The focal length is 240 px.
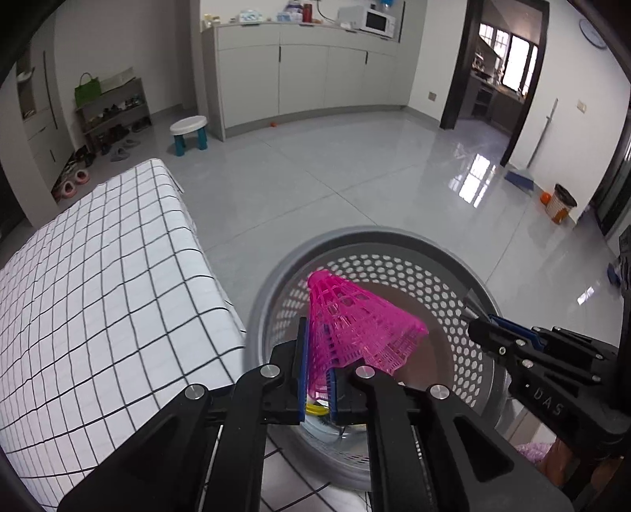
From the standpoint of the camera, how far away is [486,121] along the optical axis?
3.05 meters

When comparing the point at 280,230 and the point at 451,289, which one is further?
the point at 280,230

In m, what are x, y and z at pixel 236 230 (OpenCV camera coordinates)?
(-0.307, -0.128, 0.900)

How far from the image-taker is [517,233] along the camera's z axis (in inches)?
40.99

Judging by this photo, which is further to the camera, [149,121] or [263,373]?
[149,121]

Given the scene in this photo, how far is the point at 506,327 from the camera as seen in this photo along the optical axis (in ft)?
0.43

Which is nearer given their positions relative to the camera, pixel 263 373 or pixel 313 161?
pixel 263 373

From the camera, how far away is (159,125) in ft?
5.83

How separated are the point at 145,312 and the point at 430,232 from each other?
1021 millimetres

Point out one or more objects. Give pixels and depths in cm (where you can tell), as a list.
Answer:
- glossy pale grey tiled floor [355, 185]: 112.3 cm
- small patterned bin [560, 203]
- white black-checked cloth [99, 284]

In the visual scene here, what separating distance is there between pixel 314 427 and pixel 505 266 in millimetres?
1068

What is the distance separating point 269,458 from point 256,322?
113mm

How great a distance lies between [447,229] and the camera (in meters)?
0.98

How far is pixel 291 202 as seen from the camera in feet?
3.34

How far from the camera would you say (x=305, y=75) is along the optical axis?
134.7 centimetres

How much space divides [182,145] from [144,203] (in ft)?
4.27

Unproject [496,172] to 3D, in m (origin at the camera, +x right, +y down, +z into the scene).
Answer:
(1.542, -0.779, 1.530)

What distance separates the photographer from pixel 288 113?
154.0 centimetres
